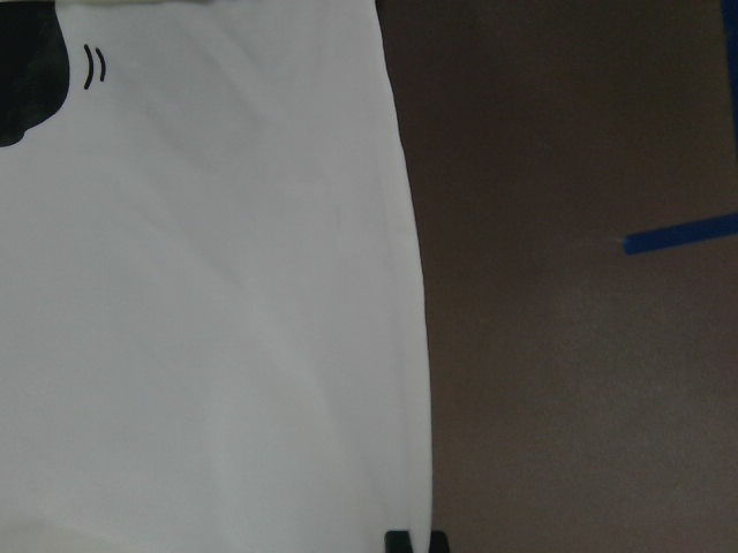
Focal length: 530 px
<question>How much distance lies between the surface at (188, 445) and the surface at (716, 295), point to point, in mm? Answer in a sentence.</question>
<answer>In the real scene, the surface at (188, 445) and the surface at (716, 295) are separated by 283 mm, point to point.</answer>
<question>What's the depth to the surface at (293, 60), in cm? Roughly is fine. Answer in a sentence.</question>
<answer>Looking through the camera, the surface at (293, 60) is about 25 cm away.</answer>
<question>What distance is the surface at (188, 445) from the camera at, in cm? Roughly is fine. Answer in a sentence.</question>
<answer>The surface at (188, 445) has a depth from the camera of 30 cm.</answer>
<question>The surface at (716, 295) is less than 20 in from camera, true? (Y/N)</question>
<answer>Y</answer>
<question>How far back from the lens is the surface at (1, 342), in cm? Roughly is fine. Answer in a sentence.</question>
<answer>The surface at (1, 342) appears at a camera distance of 31 cm.</answer>
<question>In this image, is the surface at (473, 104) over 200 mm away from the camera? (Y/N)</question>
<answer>Y</answer>
